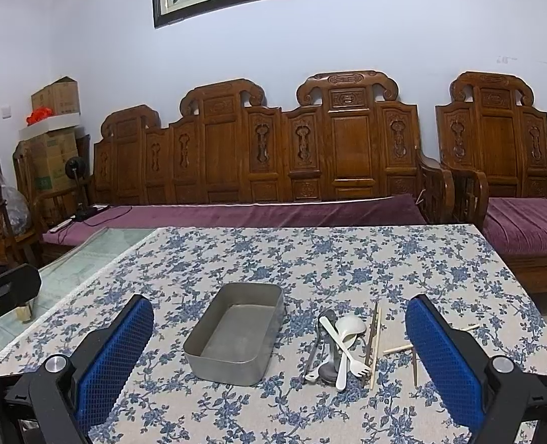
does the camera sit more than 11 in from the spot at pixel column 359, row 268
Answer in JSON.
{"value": true}
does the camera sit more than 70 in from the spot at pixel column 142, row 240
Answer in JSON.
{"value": false}
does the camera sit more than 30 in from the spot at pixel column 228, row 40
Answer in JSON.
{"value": true}
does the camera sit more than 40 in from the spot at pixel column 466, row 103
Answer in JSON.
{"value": true}
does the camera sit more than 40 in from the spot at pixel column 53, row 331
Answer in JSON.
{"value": false}
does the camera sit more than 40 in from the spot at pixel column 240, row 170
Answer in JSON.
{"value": true}
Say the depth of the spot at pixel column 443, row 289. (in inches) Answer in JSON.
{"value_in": 22.1}
